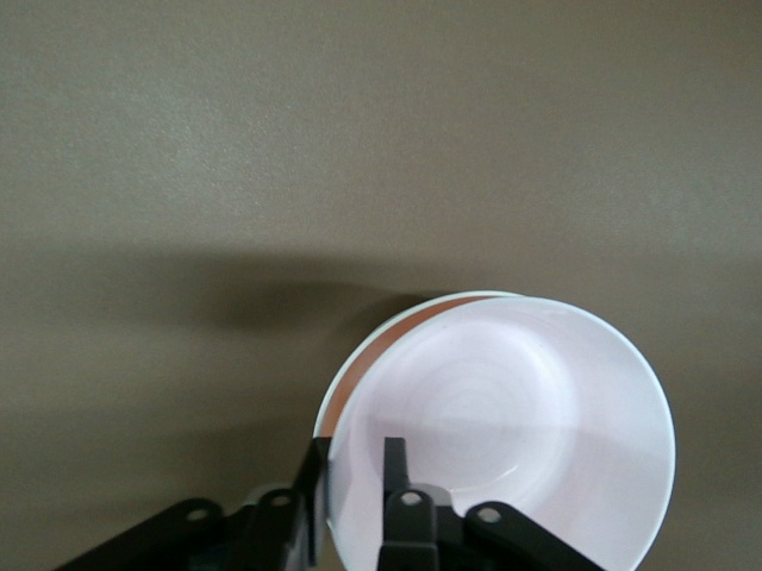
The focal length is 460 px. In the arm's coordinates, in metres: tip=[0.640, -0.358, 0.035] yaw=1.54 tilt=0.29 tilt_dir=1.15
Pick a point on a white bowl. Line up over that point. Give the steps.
White bowl: pixel (525, 405)
Where the gripper would land: (352, 456)
Error right in the image ≈ 0.079 m
Error up in the image ≈ 0.003 m
Image right, in the arm's axes = (cos(yaw), sin(yaw)) = (cos(1.54), sin(1.54)) = (0.031, 1.000)
Image up, in the arm's axes = (-sin(yaw), cos(yaw)) = (-1.000, 0.031)
Move = error right * image right + error up * image up = 0.079 * (0.031, 1.000) + 0.003 * (-1.000, 0.031) = (-0.001, 0.079) m
Target = tip + move = (0.640, -0.358) + (-0.001, 0.079) = (0.639, -0.279) m
Distance to move = sqrt((-0.001)^2 + 0.079^2) = 0.079 m
Lined up before the move (within 0.02 m)? 0.079 >= 0.02, so no
